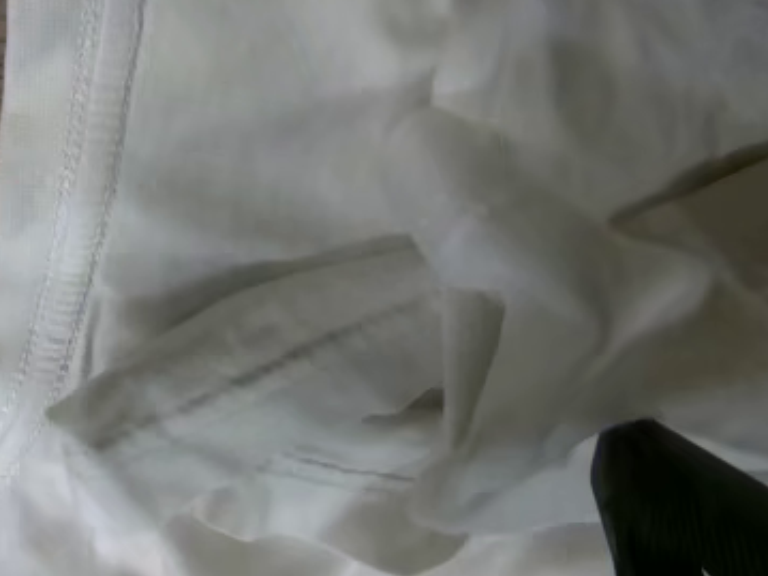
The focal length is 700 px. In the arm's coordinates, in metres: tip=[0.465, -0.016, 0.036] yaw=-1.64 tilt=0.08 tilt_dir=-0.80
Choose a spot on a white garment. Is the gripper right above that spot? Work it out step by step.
White garment: pixel (409, 35)
Where the gripper would land: (280, 330)
Offset right in the picture ≈ 0.021 m
Offset up in the picture ≈ 0.049 m
Picture right, in the arm's axes = (cos(yaw), sin(yaw)) = (cos(-1.64), sin(-1.64)) = (-0.069, -0.998)
Picture up, in the arm's axes = (-sin(yaw), cos(yaw)) = (0.998, -0.069)
Move = offset right × picture right + offset up × picture up = 0.021 × (-0.069, -0.998) + 0.049 × (0.998, -0.069) = (0.047, -0.024) m
Goal = tip + move = (0.465, -0.016) + (0.047, -0.024) = (0.512, -0.040) m
Distance to move = √(0.047² + (-0.024)²) = 0.053 m
Lined up (within 0.02 m)? 0.053 ≥ 0.02, so no
